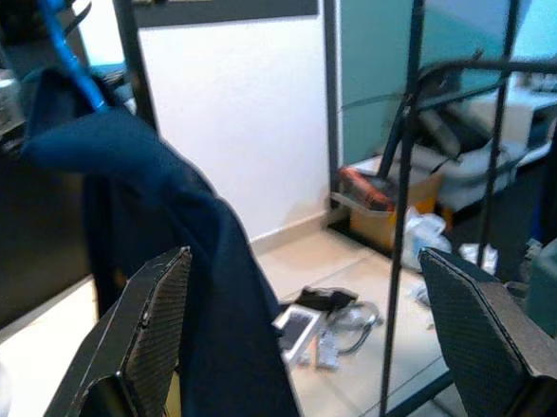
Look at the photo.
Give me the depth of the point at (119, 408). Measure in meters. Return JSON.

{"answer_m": 0.068}

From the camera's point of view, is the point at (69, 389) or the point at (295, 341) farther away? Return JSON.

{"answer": "point at (295, 341)"}

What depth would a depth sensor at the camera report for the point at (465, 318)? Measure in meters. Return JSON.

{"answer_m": 0.085}

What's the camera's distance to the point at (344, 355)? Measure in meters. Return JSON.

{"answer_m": 1.228}

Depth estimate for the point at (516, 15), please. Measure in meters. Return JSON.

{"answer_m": 0.893}

